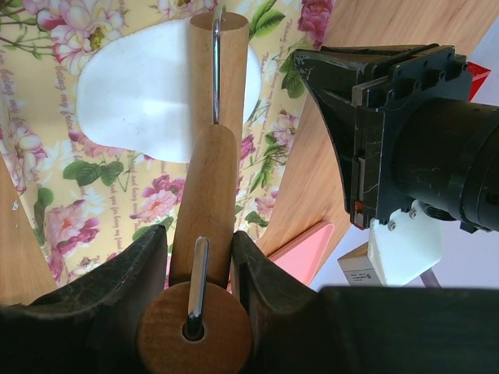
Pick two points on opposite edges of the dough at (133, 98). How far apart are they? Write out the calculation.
Actual size ≈ 6.9 cm
Edges: (132, 34), (135, 150)
Size in the image = √((135 - 132)² + (150 - 34)²) = 116 px
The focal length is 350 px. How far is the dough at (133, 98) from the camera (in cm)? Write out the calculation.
Distance = focal length × actual size / size in the image = 350 × 6.9 / 116 = 20.8 cm
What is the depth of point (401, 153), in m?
0.18
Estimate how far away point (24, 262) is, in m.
0.23
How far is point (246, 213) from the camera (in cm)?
36.7
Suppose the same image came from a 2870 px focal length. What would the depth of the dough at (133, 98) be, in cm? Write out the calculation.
Distance = focal length × actual size / size in the image = 2870 × 6.9 / 116 = 170.7 cm
